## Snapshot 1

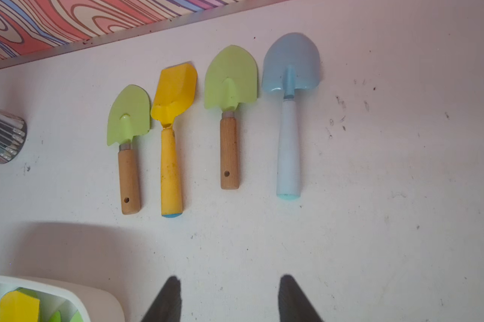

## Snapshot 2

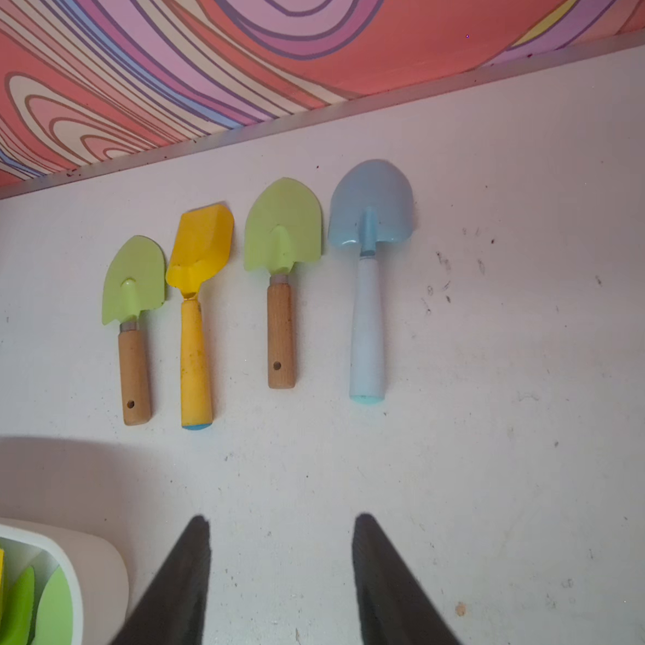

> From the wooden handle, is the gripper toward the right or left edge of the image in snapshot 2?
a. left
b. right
b
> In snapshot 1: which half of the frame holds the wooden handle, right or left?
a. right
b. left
b
